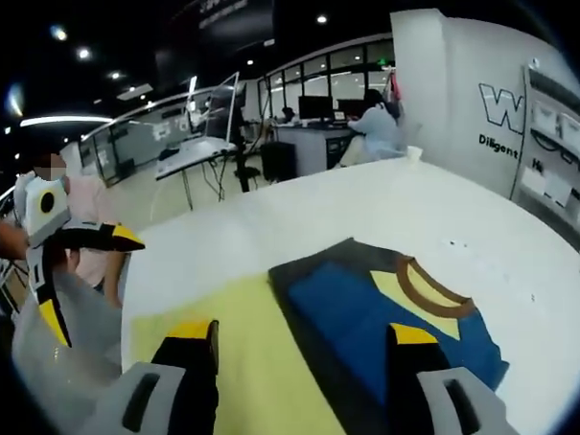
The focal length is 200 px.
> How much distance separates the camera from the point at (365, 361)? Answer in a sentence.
Relative to the camera, the point at (365, 361) sits at a depth of 15.8 centimetres.
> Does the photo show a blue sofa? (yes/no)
No
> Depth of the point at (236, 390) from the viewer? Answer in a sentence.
The estimated depth of the point at (236, 390) from the camera is 14.4 centimetres.
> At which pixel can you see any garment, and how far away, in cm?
(382, 313), 20.6 centimetres
